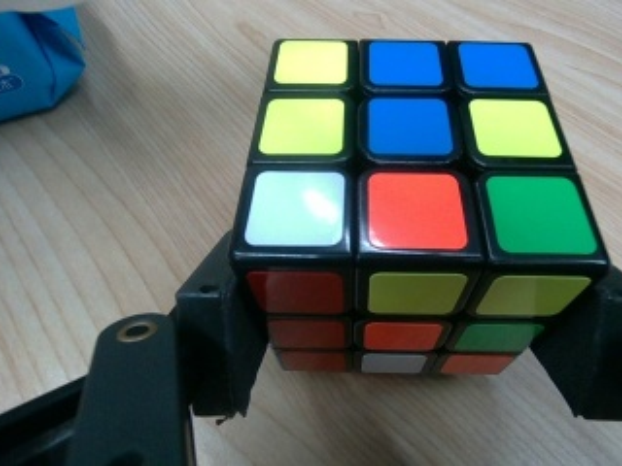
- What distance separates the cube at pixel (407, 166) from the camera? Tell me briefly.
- The cube at pixel (407, 166) appears at a camera distance of 63 millimetres.
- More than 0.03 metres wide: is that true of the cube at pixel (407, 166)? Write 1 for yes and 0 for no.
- 1
